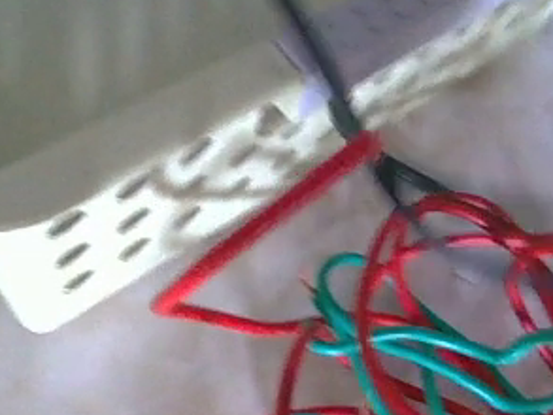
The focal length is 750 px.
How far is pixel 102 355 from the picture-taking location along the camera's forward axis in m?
0.181

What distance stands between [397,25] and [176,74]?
0.335 ft

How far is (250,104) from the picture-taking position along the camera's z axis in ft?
0.393

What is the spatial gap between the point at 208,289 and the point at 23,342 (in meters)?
0.047

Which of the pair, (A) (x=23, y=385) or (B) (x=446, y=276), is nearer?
(A) (x=23, y=385)

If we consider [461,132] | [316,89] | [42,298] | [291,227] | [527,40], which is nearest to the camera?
[316,89]

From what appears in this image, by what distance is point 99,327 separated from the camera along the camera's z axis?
184 millimetres

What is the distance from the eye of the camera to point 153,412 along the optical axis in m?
0.176

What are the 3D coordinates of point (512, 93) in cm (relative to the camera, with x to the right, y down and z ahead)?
(7.5, -3.6, 23.7)

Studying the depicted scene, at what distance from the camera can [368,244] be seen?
20.5cm

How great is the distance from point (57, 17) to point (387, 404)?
149 mm

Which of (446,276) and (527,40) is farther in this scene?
(527,40)

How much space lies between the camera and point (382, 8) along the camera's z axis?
13.4 centimetres

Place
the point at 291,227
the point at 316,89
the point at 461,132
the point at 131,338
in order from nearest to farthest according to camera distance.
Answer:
the point at 316,89 < the point at 131,338 < the point at 291,227 < the point at 461,132

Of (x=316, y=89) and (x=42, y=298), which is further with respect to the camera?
(x=42, y=298)

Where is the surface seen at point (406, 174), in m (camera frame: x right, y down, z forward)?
(0.038, -0.009, 0.216)

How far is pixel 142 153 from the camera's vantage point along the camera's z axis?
0.113m

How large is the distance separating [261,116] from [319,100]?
0.48 inches

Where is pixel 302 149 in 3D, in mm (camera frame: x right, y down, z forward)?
(7, -14, 184)

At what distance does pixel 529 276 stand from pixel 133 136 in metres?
0.128

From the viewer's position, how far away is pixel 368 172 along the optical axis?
0.215 m

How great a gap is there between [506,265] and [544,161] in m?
0.039

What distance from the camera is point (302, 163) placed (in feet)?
0.631
